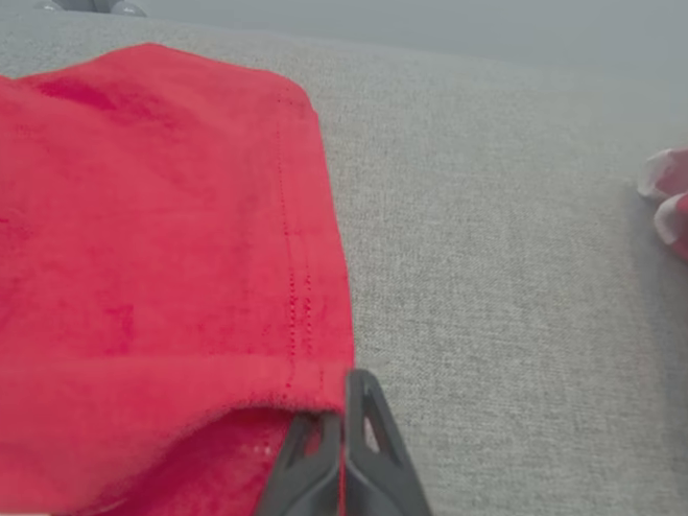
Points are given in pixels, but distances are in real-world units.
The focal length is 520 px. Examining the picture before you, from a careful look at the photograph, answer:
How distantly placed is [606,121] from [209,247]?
0.619 ft

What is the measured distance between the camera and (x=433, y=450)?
12.0 centimetres

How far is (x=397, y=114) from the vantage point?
0.741ft

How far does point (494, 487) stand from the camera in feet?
0.380

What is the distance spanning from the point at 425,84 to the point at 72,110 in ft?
0.489

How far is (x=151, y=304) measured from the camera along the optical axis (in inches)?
5.28

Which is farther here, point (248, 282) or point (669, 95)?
point (669, 95)

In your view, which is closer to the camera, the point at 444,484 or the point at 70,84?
the point at 444,484

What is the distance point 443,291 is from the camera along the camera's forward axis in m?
0.156

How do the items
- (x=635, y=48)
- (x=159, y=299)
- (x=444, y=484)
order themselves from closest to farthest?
(x=444, y=484) < (x=159, y=299) < (x=635, y=48)

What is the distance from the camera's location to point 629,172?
213 millimetres

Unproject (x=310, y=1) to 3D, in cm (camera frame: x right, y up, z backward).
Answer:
(-3.2, 24.0, -53.2)

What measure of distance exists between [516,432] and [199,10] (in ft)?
1.778

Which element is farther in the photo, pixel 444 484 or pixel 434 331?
pixel 434 331

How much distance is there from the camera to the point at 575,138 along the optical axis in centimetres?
22.7

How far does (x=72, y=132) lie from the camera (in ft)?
0.570

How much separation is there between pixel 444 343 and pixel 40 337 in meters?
0.104

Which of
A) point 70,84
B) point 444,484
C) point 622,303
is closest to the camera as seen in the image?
point 444,484

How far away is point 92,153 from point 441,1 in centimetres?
43.6

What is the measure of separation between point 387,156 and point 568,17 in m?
0.409

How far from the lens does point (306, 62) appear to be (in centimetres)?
25.5

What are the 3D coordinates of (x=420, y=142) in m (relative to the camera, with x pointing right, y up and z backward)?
(0.030, 0.044, -0.212)

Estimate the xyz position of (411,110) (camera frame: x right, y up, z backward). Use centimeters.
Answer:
(2.8, 6.1, -22.9)
